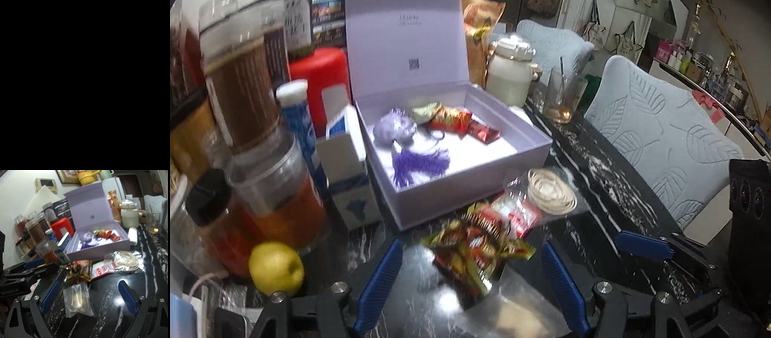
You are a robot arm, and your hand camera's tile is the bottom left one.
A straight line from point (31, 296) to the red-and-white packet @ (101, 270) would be 30.8 centimetres long.
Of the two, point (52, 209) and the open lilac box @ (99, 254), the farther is point (52, 209).
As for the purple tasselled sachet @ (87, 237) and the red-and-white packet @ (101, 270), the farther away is the purple tasselled sachet.
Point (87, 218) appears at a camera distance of 41.0 centimetres.
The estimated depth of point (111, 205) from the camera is 36.4 centimetres.
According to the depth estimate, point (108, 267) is 22.6 centimetres from the camera.
